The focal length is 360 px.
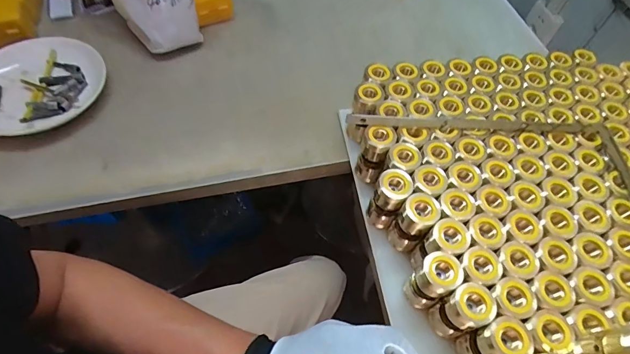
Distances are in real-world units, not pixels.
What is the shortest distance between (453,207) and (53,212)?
0.51 m

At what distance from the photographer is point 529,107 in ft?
1.67

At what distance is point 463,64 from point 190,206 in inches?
35.57

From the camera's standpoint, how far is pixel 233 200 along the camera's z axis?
1195 mm

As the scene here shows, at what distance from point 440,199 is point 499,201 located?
0.07 metres

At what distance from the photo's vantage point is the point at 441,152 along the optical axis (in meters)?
0.46

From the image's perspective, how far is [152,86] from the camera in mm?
680

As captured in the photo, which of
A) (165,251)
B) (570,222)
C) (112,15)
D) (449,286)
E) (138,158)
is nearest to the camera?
(449,286)

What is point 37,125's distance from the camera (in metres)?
0.53

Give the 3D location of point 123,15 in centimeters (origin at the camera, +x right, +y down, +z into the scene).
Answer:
(-31.9, -27.0, 60.5)

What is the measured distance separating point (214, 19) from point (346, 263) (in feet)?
2.80

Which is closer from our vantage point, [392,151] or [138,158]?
[392,151]

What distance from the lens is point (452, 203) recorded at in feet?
1.40

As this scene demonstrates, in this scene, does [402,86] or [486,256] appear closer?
[486,256]

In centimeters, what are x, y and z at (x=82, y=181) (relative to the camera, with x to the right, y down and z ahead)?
(-35.2, 0.7, 54.8)

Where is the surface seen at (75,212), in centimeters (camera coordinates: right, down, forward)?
(-33.0, 4.9, 49.9)

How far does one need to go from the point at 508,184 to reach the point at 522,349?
0.19m

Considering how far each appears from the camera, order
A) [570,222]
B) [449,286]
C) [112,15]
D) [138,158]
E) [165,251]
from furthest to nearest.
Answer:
[165,251], [112,15], [138,158], [570,222], [449,286]

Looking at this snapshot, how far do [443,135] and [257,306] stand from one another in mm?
415

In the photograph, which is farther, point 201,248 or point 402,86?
point 201,248

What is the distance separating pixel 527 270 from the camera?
0.38 metres

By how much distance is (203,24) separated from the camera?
0.67 meters

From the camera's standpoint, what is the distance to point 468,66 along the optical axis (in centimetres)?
54.0
